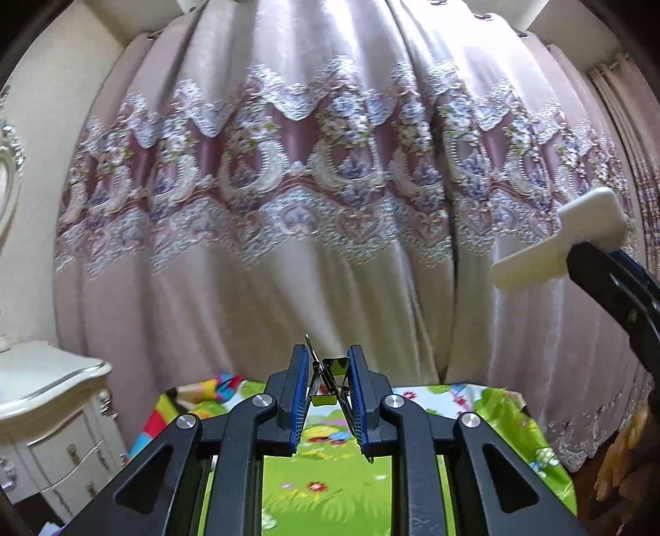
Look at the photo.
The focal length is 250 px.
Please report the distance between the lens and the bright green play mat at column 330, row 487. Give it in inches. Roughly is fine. Approx. 15 in.
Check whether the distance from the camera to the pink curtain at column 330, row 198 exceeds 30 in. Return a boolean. False
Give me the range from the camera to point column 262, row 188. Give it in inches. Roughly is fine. Approx. 24 in.
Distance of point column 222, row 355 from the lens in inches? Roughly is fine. Approx. 29 in.
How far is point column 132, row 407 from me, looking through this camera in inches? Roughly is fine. Approx. 22 in.
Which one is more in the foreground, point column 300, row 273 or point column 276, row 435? Point column 276, row 435.
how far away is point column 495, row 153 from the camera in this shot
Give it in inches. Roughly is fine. Approx. 24 in.
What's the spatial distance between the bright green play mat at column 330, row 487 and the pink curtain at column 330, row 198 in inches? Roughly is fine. Approx. 26 in.
